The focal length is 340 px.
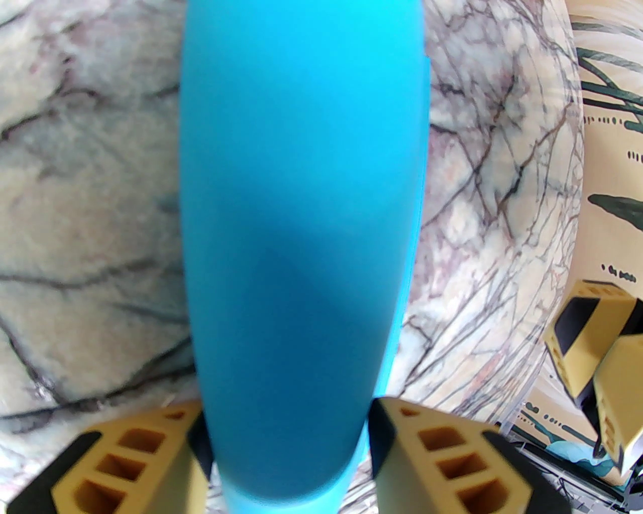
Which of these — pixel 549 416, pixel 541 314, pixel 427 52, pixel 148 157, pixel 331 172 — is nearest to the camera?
pixel 331 172

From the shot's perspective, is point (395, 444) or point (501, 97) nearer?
point (395, 444)

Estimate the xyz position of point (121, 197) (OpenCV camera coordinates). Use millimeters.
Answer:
(-36, -11, 63)

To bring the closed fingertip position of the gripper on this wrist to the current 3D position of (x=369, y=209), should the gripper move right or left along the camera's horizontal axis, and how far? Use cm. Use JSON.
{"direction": "right", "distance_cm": 1.6}

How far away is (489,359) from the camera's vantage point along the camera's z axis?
0.717ft

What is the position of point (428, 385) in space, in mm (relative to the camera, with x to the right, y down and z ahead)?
(77, 78, 164)

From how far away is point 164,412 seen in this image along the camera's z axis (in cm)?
7.5

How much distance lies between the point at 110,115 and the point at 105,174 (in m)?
0.012

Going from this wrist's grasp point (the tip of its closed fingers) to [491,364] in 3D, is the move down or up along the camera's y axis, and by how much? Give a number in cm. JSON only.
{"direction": "down", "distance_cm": 5.1}

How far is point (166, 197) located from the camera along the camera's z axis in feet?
0.225

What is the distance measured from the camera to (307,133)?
4.1 cm

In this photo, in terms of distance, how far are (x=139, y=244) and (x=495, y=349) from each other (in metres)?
0.260

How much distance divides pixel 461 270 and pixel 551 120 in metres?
0.175

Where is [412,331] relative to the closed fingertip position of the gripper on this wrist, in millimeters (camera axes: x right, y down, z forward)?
(57, -9, 43)

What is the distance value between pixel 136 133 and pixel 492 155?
0.151 metres

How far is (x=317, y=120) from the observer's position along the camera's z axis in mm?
40

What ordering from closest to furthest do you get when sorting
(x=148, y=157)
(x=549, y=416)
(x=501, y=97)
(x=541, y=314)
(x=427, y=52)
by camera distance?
1. (x=148, y=157)
2. (x=427, y=52)
3. (x=501, y=97)
4. (x=541, y=314)
5. (x=549, y=416)

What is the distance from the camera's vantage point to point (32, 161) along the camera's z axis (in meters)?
0.050

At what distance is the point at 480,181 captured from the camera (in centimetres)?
13.4

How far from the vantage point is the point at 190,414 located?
7.6 cm

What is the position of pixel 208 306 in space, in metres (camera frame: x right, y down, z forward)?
(-0.014, 0.010, 0.054)

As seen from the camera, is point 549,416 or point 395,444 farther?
point 549,416

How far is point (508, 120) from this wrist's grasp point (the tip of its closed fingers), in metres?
0.173

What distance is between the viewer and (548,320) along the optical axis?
35.2 cm

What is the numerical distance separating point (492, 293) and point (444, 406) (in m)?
0.085

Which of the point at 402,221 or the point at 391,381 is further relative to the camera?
the point at 391,381

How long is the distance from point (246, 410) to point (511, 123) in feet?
0.602
